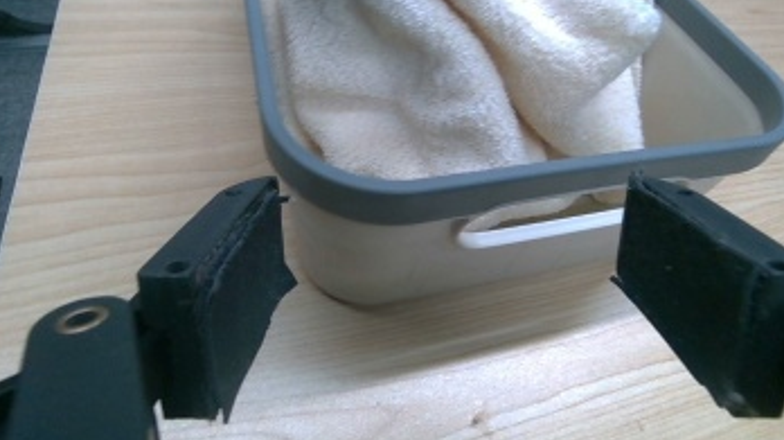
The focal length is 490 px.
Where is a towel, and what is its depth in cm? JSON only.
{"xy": [451, 32], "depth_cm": 15.9}
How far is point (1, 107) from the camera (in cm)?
99.8
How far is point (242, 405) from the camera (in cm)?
17.3
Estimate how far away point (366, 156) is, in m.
0.195
